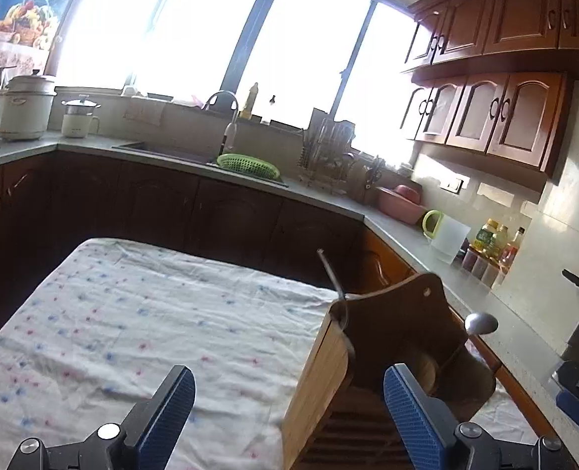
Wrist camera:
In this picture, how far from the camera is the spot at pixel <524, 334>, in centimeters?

~58.7 cm

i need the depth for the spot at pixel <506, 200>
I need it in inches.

~44.5 in

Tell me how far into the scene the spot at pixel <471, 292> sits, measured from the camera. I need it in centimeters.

~75.1 cm

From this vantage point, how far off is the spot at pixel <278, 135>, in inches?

~64.5 in

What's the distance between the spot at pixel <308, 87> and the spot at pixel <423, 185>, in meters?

~0.939 m

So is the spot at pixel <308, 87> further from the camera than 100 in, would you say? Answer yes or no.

No

